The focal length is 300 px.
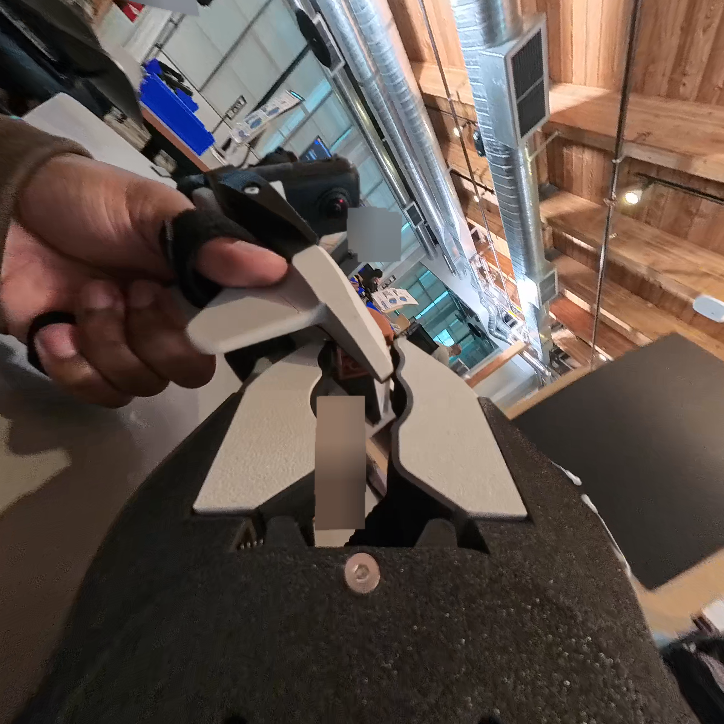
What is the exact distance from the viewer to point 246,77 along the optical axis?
4794mm

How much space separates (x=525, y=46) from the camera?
6.727ft

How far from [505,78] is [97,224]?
9.900 ft

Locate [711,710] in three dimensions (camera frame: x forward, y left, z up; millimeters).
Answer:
(2127, -2447, -2439)

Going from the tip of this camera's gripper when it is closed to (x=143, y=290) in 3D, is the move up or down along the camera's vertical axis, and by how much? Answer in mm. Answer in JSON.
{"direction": "up", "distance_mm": 23}

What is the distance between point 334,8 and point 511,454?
19.101ft

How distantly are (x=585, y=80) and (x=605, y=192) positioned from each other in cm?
112.8

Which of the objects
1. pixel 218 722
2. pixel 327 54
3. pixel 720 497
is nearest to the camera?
pixel 218 722

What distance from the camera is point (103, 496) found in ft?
0.454

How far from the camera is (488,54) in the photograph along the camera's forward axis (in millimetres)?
2114

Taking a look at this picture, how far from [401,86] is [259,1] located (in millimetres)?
2507

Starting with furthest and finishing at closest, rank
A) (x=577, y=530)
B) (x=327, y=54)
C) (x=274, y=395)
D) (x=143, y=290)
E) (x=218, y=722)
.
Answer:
(x=327, y=54) → (x=143, y=290) → (x=274, y=395) → (x=577, y=530) → (x=218, y=722)

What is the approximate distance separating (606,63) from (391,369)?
3.861m

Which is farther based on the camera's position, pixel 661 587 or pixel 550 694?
pixel 661 587

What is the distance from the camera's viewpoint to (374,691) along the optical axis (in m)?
0.039

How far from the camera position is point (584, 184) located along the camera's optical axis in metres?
3.484

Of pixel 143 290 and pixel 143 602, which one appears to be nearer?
pixel 143 602

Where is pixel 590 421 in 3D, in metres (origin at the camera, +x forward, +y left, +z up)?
(0.545, -0.410, -0.106)

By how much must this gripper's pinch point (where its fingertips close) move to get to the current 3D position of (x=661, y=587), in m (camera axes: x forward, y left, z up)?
(0.269, -0.408, -0.316)

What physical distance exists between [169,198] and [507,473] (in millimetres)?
158

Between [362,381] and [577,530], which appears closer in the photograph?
[577,530]

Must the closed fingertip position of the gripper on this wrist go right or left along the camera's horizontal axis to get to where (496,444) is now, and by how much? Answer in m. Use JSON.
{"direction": "right", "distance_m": 0.036}

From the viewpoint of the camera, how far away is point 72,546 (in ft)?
0.389

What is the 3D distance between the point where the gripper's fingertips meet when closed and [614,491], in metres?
0.564

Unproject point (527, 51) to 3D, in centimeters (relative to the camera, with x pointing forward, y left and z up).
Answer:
(207.6, -113.0, 212.0)

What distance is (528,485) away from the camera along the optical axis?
2.72 inches

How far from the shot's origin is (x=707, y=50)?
1900mm
